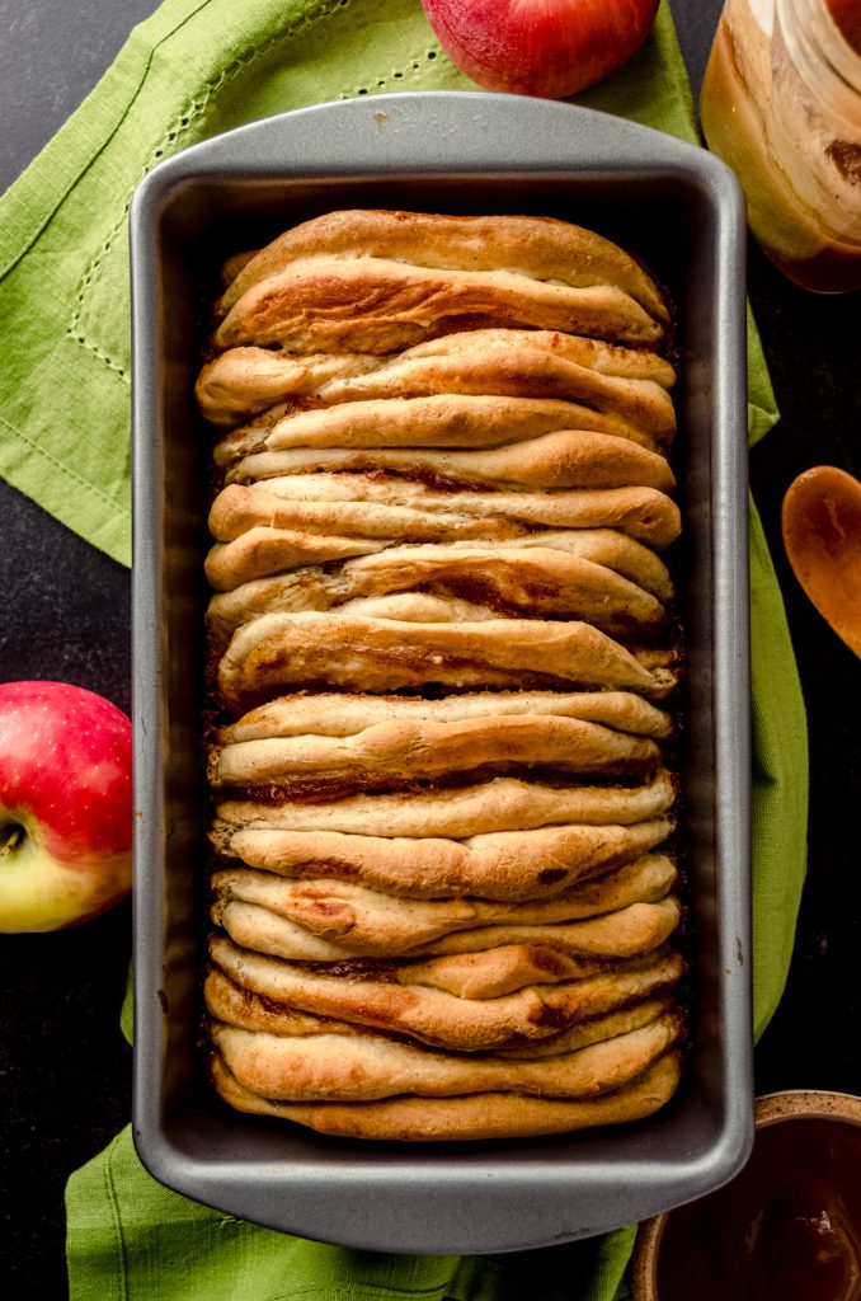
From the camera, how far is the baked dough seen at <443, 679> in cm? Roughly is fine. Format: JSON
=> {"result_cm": 45}
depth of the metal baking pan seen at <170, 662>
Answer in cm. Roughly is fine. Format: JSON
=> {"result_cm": 46}
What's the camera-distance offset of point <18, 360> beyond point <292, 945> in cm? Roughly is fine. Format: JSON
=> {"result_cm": 8}
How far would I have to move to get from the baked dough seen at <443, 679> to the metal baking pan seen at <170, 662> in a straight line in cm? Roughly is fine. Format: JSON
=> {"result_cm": 6}
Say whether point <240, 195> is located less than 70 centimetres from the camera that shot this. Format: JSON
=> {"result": true}
